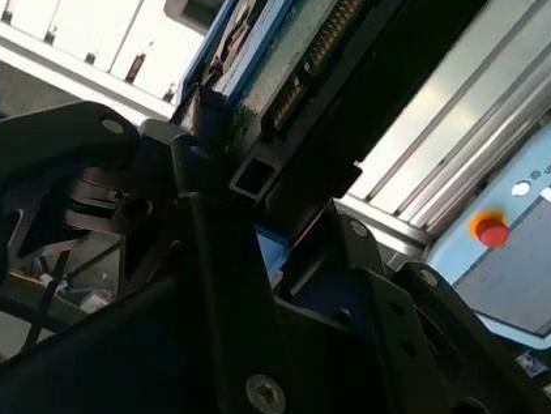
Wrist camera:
The surface at [225, 389] and the disk located at [325, 8] are 7.8 centimeters apart.
The surface at [336, 146] lies at roughly 11.2 centimeters from the camera.
In this image, the depth of the surface at [139, 304] is roughly 7.6 centimeters.
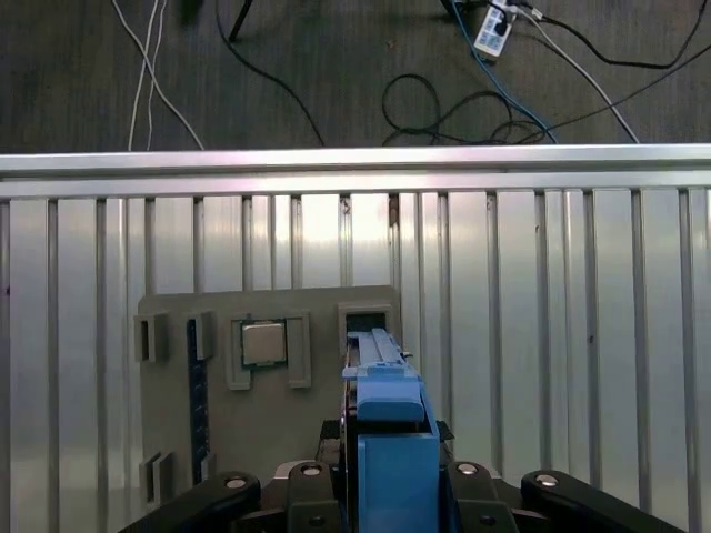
The grey holder plate located at [177, 444] and the surface at [668, 124] are 146.1 centimeters apart.
The grey holder plate located at [177, 444] lies at roughly 34.5 centimeters from the camera.
In this image, the depth of the surface at [276, 94] is roughly 120.4 centimeters.
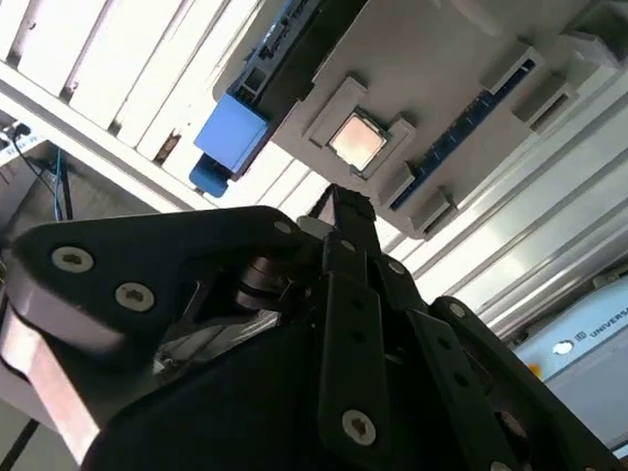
The holder located at [451, 47] and the surface at [134, 143] are 24.6 centimeters apart.
The holder located at [451, 47] lies at roughly 29.4 centimeters from the camera.
In this image, the depth of the surface at [134, 143] is roughly 34.5 centimeters.
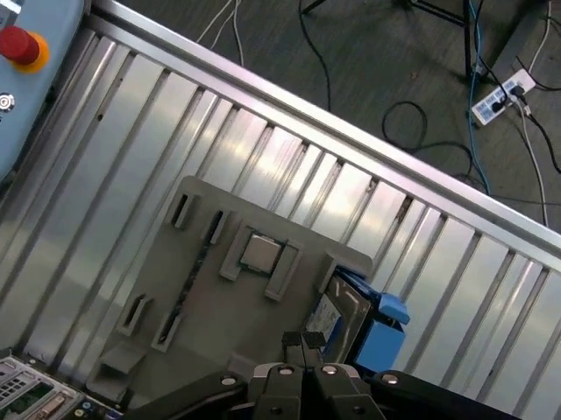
The surface at [420, 18] and the grey fixture tray located at [237, 315] are 127.6 centimeters apart.
The grey fixture tray located at [237, 315] lies at roughly 34.0 centimeters from the camera.
In this image, the depth of the surface at [407, 17] is roughly 119.7 centimeters.
